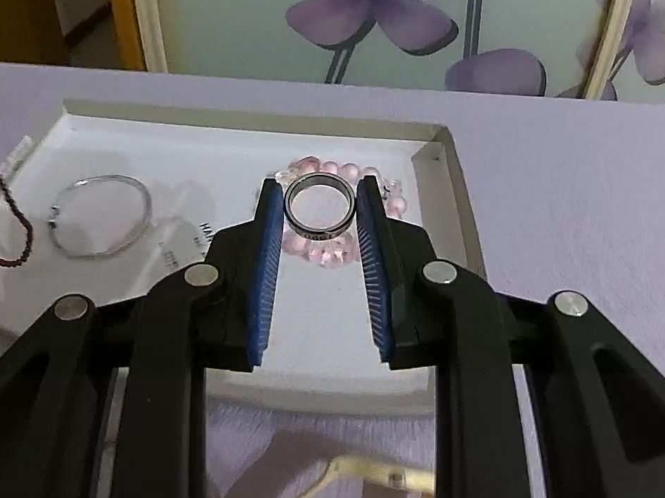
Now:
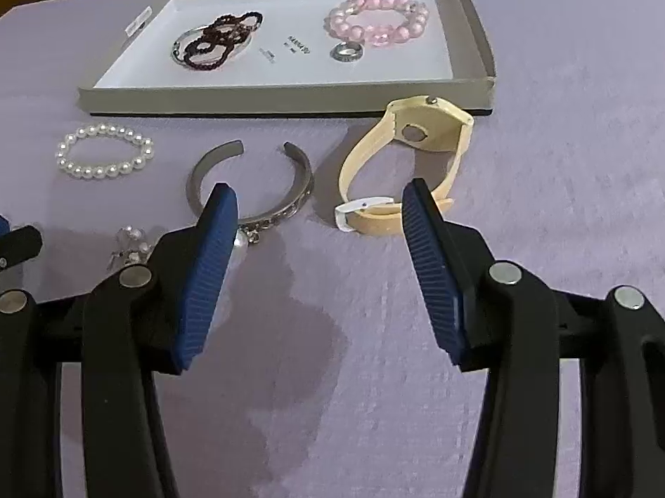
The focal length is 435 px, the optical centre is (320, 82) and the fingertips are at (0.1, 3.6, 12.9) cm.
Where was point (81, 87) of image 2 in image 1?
out of view
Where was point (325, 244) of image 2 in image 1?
out of view
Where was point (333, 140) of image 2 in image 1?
[250, 450]
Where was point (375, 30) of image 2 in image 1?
[324, 235]
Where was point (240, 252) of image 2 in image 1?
out of view
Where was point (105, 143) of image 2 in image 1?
out of view
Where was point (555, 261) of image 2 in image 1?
out of view
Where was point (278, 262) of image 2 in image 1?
out of view
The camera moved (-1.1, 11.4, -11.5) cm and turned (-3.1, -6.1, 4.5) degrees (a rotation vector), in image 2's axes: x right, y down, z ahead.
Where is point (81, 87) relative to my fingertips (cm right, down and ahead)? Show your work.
In image 1: out of view, so can't triangulate
Estimated depth ~ 29.2 cm
Right of the camera ~ -18.0 cm
Down from the camera ~ 0.4 cm
From the fingertips = (right, down, depth) - fingertips = (-18.0, 0.4, 29.2) - (0.1, 3.6, 12.9) = (-18.1, -3.2, 16.3) cm
Between the fingers? no
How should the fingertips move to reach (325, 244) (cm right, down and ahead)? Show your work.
In image 1: out of view, so can't triangulate
Estimated depth ~ 19.7 cm
Right of the camera ~ 0.3 cm
Down from the camera ~ 7.7 cm
From the fingertips = (right, down, depth) - fingertips = (0.3, 7.7, 19.7) - (0.1, 3.6, 12.9) = (0.2, 4.1, 6.8) cm
Between the fingers? no
